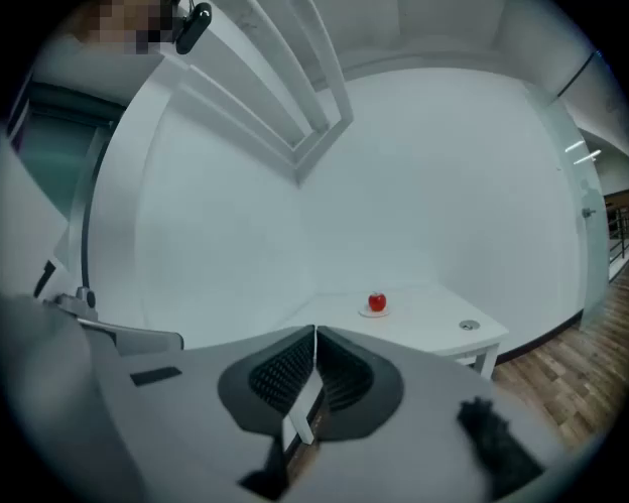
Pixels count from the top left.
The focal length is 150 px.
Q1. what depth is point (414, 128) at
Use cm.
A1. Roughly 74.7 centimeters

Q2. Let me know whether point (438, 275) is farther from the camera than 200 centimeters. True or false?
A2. False

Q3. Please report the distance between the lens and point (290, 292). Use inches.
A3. Roughly 32.0 inches

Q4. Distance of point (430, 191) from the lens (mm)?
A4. Roughly 740 millimeters

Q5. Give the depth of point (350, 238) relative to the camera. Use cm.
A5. Roughly 95.5 centimeters

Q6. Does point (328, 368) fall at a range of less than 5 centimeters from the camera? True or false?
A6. False

